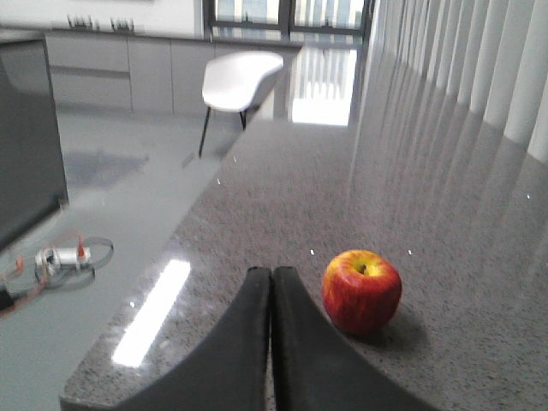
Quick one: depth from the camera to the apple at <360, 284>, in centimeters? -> 36.3
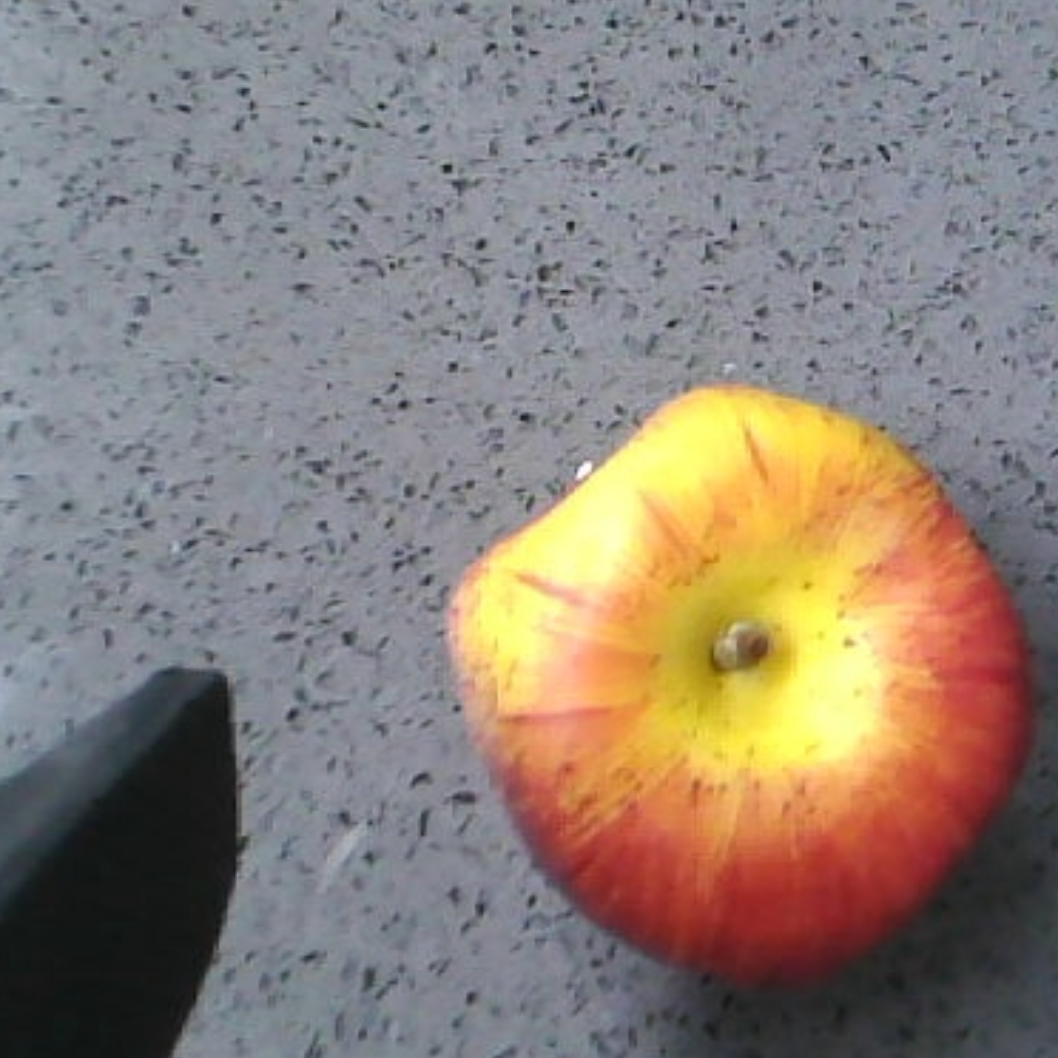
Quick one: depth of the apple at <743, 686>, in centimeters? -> 15.6
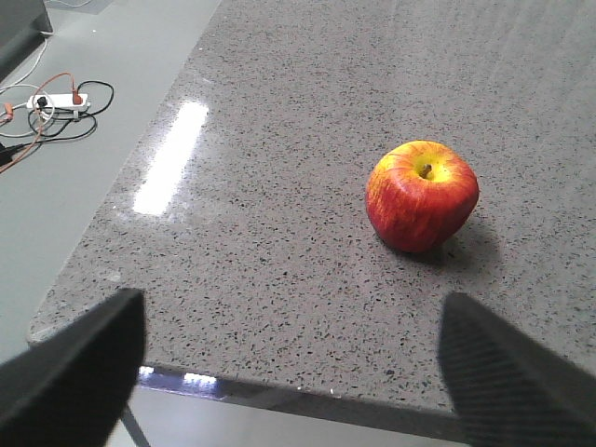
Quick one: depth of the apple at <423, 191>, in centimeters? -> 28.3
